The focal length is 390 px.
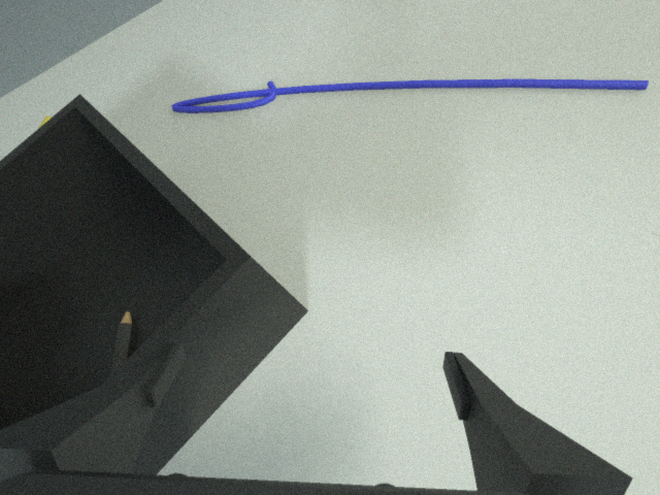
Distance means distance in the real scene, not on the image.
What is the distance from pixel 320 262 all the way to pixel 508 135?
12.9 cm

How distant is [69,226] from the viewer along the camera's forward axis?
24.8cm

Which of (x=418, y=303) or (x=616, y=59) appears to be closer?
(x=418, y=303)

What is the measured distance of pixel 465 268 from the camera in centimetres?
19.4

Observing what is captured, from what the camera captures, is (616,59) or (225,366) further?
(616,59)

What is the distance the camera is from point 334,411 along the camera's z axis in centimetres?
18.0

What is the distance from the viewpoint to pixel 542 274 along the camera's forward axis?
0.601 feet

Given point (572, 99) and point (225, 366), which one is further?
point (572, 99)

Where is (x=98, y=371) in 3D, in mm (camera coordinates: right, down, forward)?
(-131, 70, 217)

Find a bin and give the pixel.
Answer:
(112, 263)

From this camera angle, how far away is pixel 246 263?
0.467 feet

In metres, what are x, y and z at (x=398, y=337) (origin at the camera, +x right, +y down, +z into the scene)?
(0.033, 0.044, 0.187)

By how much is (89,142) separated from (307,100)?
0.460 ft

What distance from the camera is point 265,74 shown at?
295 mm

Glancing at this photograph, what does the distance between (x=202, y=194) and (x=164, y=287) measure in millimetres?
67

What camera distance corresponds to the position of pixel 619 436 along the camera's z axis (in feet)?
0.494

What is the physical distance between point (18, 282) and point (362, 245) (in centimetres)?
21.9

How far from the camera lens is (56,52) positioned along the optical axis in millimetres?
1835
